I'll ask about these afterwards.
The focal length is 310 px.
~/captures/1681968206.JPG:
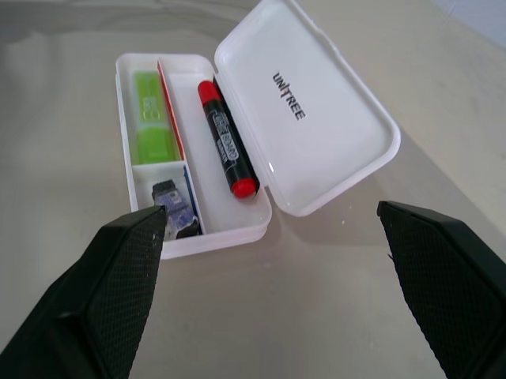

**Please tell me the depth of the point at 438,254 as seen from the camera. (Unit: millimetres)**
72 mm

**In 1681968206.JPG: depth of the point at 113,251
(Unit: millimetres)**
68 mm

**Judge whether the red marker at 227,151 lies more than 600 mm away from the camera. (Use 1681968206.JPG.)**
No

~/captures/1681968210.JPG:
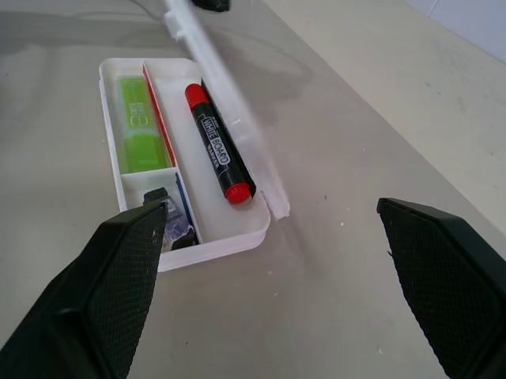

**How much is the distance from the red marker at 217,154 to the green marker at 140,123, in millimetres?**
66 mm

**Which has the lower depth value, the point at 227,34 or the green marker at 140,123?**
The green marker at 140,123

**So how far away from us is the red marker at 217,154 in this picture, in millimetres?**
227 mm

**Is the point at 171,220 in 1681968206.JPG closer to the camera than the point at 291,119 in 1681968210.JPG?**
Yes

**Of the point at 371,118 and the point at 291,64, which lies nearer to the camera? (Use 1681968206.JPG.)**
The point at 371,118

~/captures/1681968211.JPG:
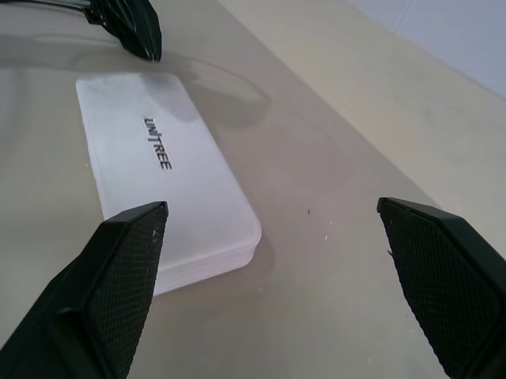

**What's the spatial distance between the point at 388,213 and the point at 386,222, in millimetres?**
3 mm

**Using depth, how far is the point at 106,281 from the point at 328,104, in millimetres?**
351 mm

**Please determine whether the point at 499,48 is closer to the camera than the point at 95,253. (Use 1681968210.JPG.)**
No

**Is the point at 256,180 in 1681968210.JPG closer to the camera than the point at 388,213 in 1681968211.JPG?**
No

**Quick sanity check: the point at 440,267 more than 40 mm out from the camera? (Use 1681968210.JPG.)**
Yes

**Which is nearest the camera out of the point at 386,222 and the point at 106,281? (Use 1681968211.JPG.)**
The point at 106,281

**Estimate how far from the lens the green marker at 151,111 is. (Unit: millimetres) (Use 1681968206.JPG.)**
249 mm

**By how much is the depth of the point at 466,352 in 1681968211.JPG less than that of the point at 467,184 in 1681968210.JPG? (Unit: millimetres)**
226 mm

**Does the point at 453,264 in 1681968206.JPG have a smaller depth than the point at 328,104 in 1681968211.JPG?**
Yes

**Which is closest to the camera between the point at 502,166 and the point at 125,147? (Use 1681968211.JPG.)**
The point at 125,147

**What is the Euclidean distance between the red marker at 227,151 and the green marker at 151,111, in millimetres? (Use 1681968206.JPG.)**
73 mm

